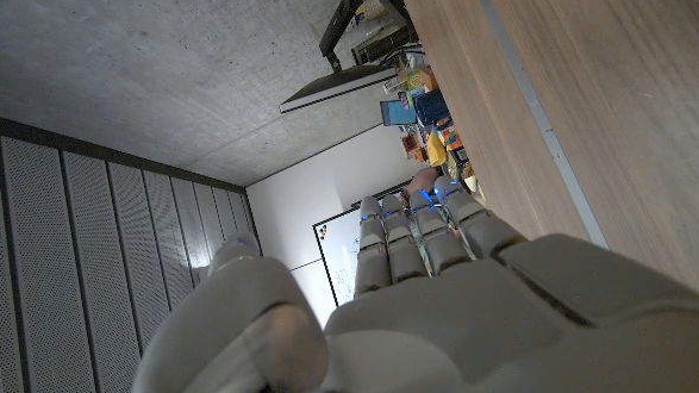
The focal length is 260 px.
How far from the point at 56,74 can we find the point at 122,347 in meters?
1.10

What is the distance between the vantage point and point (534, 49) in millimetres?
260

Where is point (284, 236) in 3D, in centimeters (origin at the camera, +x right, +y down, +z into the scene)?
(-63.3, 35.7, 250.3)

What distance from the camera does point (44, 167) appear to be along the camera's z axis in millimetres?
1184

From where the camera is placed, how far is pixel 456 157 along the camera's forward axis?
2.344 feet

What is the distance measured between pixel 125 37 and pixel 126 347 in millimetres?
1247

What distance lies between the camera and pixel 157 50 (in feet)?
3.62

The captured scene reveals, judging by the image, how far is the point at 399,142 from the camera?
2471 millimetres

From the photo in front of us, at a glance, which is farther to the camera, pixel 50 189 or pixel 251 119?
pixel 251 119

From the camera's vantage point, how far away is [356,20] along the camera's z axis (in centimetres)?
123.5

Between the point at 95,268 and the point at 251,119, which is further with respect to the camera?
the point at 251,119

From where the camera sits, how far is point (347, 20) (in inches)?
35.88

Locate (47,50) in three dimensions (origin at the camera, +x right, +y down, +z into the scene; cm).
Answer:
(-108.6, -47.9, 94.8)

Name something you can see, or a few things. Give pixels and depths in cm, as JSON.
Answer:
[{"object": "distant monitor", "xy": [348, 81], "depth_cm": 81.4}]

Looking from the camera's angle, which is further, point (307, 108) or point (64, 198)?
point (307, 108)

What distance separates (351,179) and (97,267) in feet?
5.99

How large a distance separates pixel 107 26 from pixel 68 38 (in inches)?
5.50

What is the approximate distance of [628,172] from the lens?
8.00 inches
